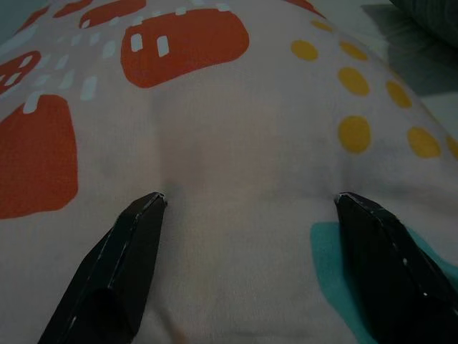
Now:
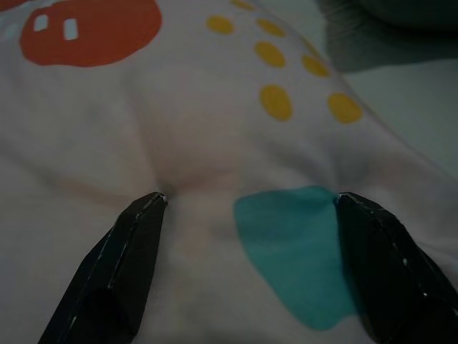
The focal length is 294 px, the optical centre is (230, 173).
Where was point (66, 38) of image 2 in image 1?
[159, 54]
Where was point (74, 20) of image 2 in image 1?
[165, 37]
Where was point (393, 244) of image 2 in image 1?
on the gripper
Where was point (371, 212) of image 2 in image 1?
on the gripper
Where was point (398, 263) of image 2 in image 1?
on the gripper
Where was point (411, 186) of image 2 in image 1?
out of view
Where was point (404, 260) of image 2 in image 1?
on the gripper
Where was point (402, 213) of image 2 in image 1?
out of view
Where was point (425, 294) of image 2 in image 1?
on the gripper
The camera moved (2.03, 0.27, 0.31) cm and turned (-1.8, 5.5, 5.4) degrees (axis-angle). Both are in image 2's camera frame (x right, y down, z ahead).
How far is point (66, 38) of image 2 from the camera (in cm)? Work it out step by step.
Same point in image 1: (159, 54)
Lens distortion: small
Without the rotation = (159, 54) rotated by (1.8, -5.5, -5.4) degrees = (115, 48)
Shift in x = 115 − 66 = 49 px
Pixels from centre = 115 − 230 = -115 px
Depth = (focal length × move right − pixels from centre × move ahead) ÷ shift = (294 × 2.03 − (-115) × 0.31) ÷ 49 = (596.82 − (-35.65)) ÷ 49 = 632.47 ÷ 49 = 12.9 cm
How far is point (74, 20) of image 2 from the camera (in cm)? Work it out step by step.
Same point in image 1: (165, 37)
Lens distortion: small
Without the rotation = (165, 37) rotated by (1.8, -5.5, -5.4) degrees = (120, 30)
Shift in x = 120 − 74 = 46 px
Pixels from centre = 120 − 230 = -110 px
Depth = (focal length × move right − pixels from centre × move ahead) ÷ shift = (294 × 2.03 − (-110) × 0.31) ÷ 46 = (596.82 − (-34.1)) ÷ 46 = 630.92 ÷ 46 = 13.7 cm
